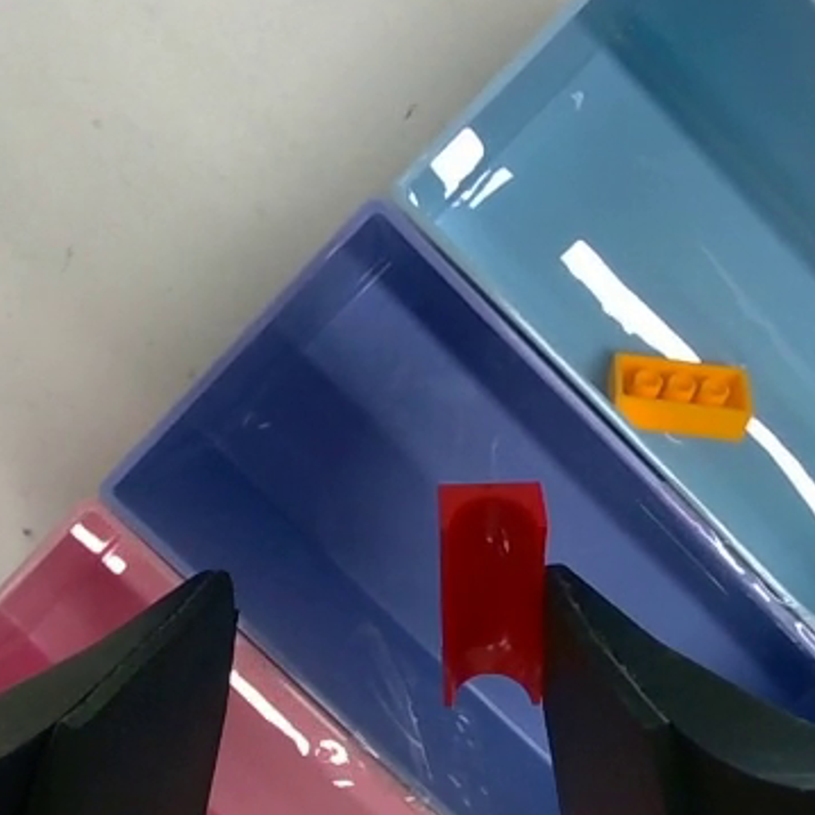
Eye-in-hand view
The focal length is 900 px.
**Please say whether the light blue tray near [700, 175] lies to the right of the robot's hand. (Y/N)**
Y

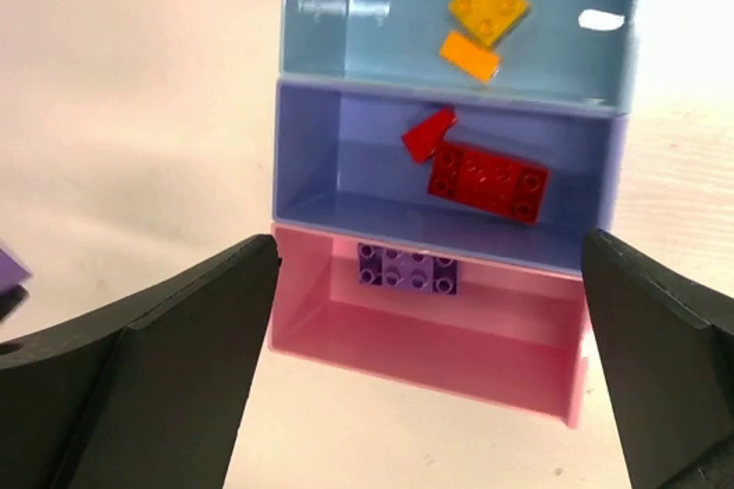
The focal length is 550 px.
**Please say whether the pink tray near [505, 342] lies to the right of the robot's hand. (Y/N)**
Y

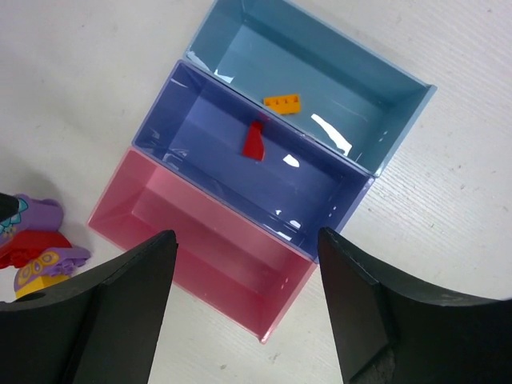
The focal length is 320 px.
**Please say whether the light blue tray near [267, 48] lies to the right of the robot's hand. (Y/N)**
Y

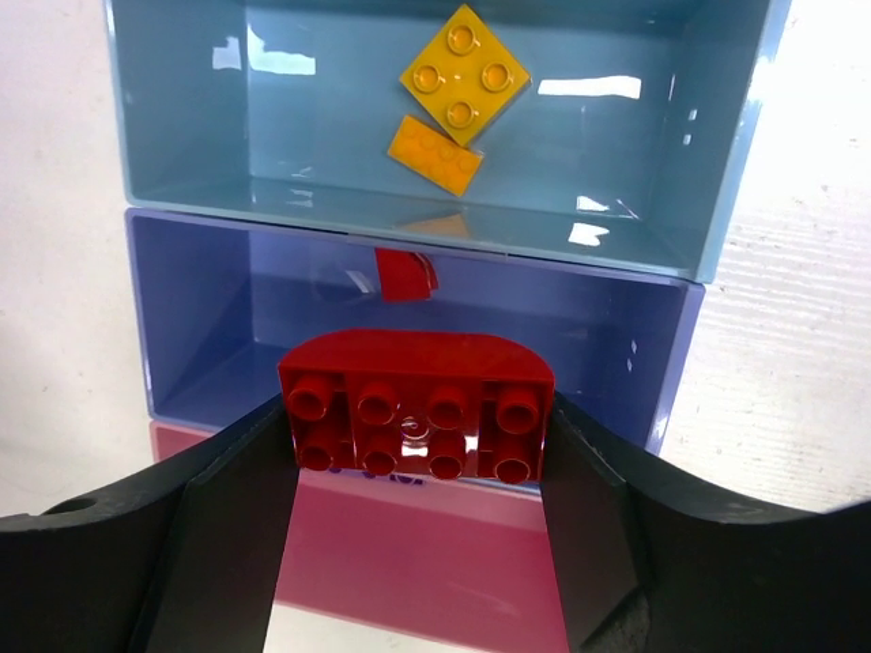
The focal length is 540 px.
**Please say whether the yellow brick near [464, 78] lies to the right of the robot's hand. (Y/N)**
Y

